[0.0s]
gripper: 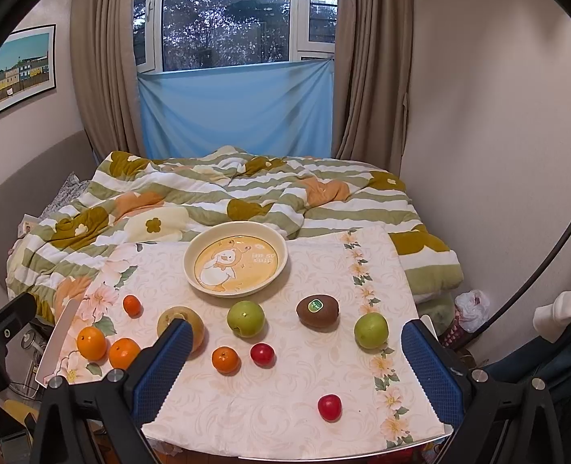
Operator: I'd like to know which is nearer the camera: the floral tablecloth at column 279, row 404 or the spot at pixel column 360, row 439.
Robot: The spot at pixel column 360, row 439.
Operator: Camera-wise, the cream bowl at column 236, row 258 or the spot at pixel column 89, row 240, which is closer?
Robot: The cream bowl at column 236, row 258.
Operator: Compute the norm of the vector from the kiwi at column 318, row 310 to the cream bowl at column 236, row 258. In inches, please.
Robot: 8.3 in.
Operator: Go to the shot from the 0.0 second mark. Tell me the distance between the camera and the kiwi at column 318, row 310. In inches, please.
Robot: 13.5 in.
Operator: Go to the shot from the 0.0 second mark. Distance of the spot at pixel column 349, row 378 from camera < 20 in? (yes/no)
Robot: Yes.
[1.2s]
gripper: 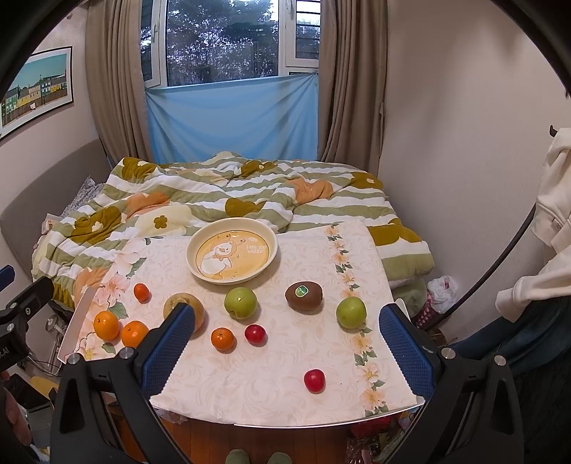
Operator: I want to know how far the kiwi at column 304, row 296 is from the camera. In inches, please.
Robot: 13.9 in.
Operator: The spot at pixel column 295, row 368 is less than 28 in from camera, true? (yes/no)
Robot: Yes.
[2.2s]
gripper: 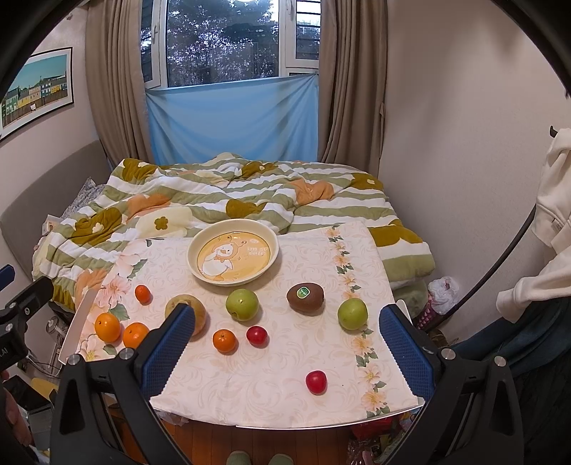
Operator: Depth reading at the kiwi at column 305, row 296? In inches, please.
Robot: 14.0 in.
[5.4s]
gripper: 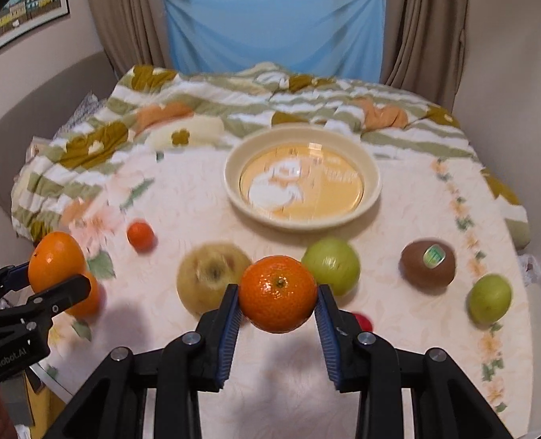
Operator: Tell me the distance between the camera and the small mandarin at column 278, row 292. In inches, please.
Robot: 4.0 in.
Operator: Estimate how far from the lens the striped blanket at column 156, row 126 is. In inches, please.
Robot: 31.3 in.
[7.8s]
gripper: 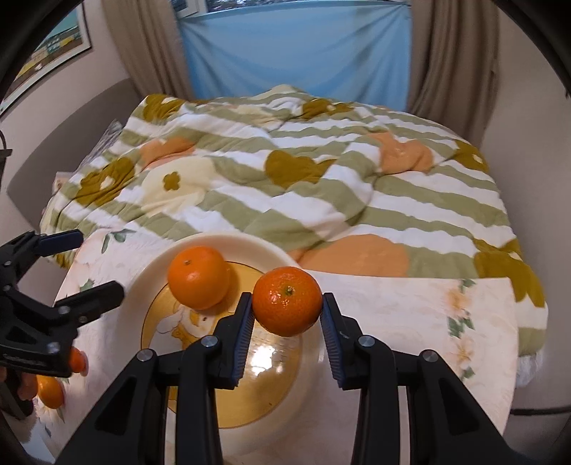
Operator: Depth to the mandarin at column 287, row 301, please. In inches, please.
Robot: 4.1 in.
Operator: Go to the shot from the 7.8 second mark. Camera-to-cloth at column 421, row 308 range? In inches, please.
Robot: 7.1 in.
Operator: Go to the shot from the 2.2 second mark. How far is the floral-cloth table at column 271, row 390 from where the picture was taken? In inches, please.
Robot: 10.6 in.
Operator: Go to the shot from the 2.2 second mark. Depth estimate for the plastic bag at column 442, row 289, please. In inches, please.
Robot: 27.3 in.
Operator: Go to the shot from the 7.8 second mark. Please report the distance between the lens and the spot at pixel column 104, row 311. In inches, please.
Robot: 3.8 in.
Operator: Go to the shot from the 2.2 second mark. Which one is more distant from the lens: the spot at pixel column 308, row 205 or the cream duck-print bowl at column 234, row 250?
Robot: The spot at pixel column 308, row 205.
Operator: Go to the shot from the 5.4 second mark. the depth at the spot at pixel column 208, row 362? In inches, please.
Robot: 2.6 in.
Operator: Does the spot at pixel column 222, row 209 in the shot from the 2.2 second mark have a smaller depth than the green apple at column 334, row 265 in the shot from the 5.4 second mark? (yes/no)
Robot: No.
